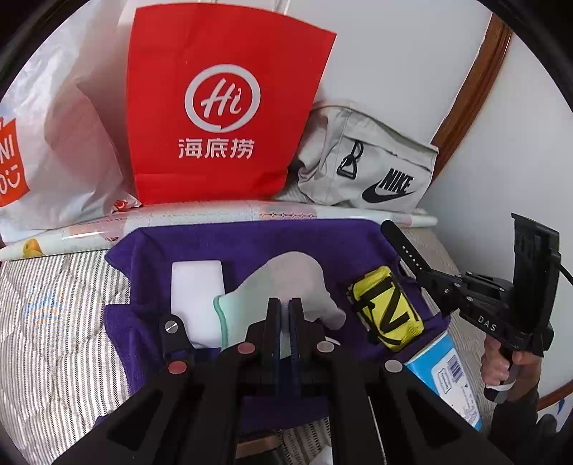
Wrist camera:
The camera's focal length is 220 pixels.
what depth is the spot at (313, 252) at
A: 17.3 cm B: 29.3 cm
B
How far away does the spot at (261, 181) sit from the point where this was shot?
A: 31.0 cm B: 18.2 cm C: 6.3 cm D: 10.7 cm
A
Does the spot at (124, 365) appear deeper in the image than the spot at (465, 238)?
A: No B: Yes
A
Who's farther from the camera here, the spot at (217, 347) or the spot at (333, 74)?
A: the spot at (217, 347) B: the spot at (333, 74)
B
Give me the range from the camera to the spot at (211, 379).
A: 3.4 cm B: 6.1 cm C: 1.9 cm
B
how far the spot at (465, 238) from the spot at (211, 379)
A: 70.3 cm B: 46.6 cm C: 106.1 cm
A
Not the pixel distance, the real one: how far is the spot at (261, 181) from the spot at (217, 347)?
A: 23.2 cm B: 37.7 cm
A
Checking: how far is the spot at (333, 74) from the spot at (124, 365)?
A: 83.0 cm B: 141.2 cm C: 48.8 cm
C
